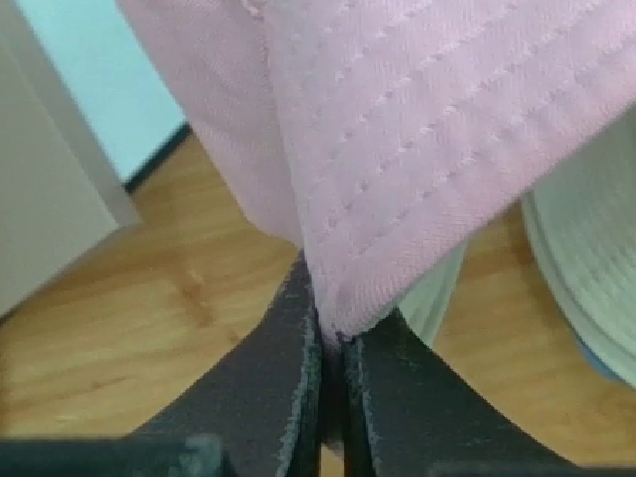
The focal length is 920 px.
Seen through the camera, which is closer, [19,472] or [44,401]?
[19,472]

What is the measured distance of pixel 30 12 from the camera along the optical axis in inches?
16.66

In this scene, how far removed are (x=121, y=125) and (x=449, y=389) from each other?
34.7 cm

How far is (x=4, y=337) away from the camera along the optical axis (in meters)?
0.505

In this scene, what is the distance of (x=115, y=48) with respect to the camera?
41.5cm

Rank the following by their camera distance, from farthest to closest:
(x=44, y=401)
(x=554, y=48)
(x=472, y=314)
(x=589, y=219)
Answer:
(x=472, y=314)
(x=44, y=401)
(x=589, y=219)
(x=554, y=48)

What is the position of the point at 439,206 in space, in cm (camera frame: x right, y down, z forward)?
(1.4, -0.4, 10.7)

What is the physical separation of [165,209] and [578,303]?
0.241 metres

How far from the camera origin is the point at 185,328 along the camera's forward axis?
0.512 metres

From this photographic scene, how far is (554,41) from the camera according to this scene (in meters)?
0.105

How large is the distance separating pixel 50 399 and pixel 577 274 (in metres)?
0.277

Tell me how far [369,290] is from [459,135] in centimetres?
2.1

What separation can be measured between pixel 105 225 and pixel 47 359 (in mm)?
135

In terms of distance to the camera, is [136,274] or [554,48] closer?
[554,48]

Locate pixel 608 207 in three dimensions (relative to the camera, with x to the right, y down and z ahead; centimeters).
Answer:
(13.0, -1.4, 40.9)

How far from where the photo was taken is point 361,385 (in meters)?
0.094

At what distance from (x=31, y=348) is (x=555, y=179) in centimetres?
28.8

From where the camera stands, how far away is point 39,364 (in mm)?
500

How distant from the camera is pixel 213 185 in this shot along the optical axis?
54.2 cm

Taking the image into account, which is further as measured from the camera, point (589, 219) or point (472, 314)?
point (472, 314)

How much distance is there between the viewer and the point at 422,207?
0.108m

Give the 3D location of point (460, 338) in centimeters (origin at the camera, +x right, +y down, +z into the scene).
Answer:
(8.0, 5.5, 52.1)

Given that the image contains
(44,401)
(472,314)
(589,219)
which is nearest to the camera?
(589,219)
